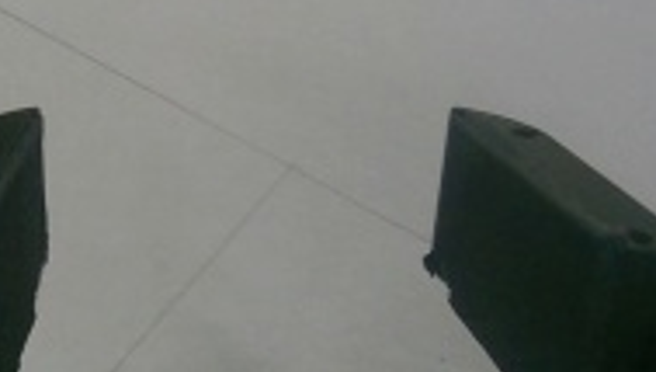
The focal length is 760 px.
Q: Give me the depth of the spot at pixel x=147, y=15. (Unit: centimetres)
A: From where the picture was taken, the spot at pixel x=147, y=15 is about 22.0 centimetres away.
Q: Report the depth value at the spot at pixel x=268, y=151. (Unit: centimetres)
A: The camera is separated from the spot at pixel x=268, y=151 by 19.3 centimetres.
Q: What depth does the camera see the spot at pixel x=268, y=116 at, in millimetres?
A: The z-distance from the camera to the spot at pixel x=268, y=116 is 199 millimetres.
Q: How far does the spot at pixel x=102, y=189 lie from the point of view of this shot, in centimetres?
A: In this image, the depth of the spot at pixel x=102, y=189 is roughly 18.4 centimetres.
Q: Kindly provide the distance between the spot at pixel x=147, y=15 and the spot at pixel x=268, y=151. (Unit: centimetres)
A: The estimated distance from the spot at pixel x=268, y=151 to the spot at pixel x=147, y=15 is 6.4 centimetres.
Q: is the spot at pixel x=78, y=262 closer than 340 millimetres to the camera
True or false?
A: True.
